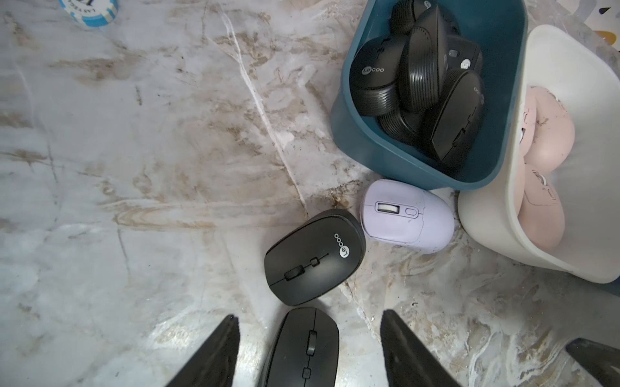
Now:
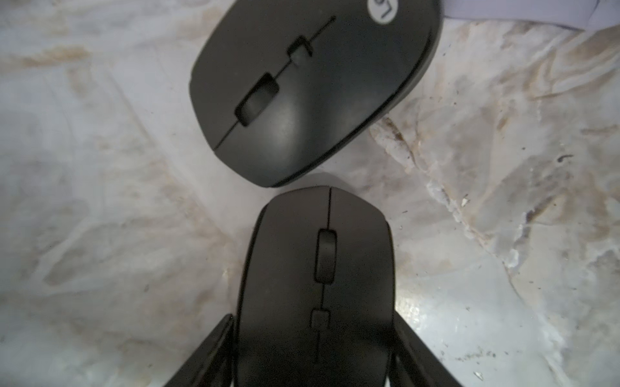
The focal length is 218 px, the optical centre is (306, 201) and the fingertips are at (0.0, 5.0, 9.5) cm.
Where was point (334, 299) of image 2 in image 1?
[313, 363]
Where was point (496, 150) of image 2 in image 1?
[387, 296]
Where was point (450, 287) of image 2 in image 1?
[363, 363]
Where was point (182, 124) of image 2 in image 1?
[251, 264]
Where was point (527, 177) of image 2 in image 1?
[399, 311]
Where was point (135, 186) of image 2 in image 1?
[220, 292]
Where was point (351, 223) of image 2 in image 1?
[323, 328]
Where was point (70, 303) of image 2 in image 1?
[166, 354]
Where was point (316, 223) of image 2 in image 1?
[308, 327]
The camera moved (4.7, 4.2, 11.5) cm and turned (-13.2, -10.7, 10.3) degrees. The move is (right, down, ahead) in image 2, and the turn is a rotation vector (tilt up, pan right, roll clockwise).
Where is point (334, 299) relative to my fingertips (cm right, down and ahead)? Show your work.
Same point in image 1: (313, 363)
Lens distortion: small
Corrected for the turn = (313, 363) rotated by (13.2, 10.7, -10.3) degrees = (373, 293)
Parallax in x = 373 - 334 = 39 px
Pixels from centre = 373 - 306 = 67 px
Depth = (focal length · move right - pixels from centre · move ahead) / parallax = (218 · 4.7 - 67 · 11.5) / 39 = (1024.6 - 770.5) / 39 = 254.1 / 39 = 6.5 cm
Right of the camera ≈ 0.8 cm
Down from the camera ≈ 2.7 cm
From the fingertips = (right, down, depth) - fingertips = (0.8, 2.7, 6.5) - (0.0, 5.0, 9.5) = (0.8, -2.3, -3.0) cm
Between the fingers? no
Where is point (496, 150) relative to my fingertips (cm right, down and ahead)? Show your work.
Same point in image 1: (387, 296)
Lens distortion: small, but non-square pixels can throw off triangulation
Depth by eye ≈ 9.9 cm
Right of the camera = (x - centre x) · depth / focal length = (496 - 306) · 9.9 / 218 = 8.6 cm
Down from the camera = (y - centre y) · depth / focal length = (150 - 201) · 9.9 / 218 = -2.3 cm
From the fingertips = (right, down, depth) - fingertips = (8.6, -2.3, 9.9) - (0.0, 5.0, 9.5) = (8.6, -7.3, 0.4) cm
Between the fingers? no
